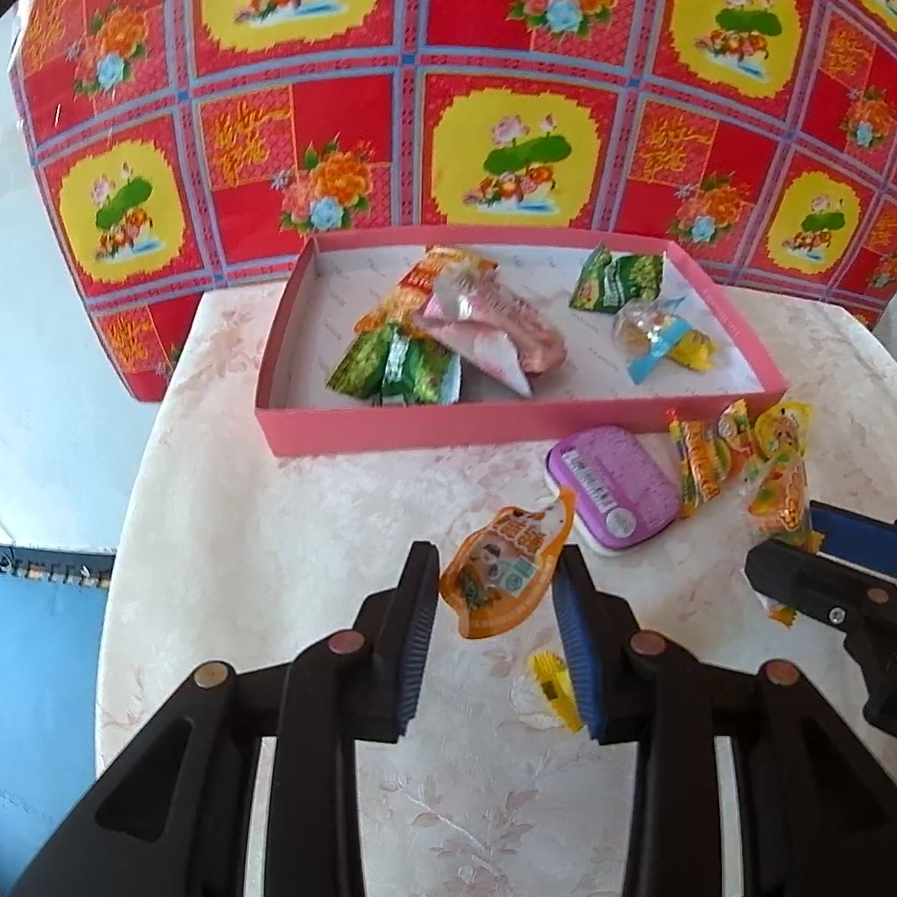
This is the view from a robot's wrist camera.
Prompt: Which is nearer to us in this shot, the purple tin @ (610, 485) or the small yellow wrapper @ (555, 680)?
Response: the small yellow wrapper

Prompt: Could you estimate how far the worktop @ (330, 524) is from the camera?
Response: around 18.3 cm

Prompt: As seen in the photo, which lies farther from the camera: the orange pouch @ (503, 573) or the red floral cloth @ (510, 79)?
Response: the red floral cloth

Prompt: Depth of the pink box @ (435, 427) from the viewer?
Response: around 20.0 cm

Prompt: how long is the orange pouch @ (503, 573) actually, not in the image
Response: around 4.5 cm

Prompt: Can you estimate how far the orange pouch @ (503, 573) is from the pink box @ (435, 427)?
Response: around 10.1 cm

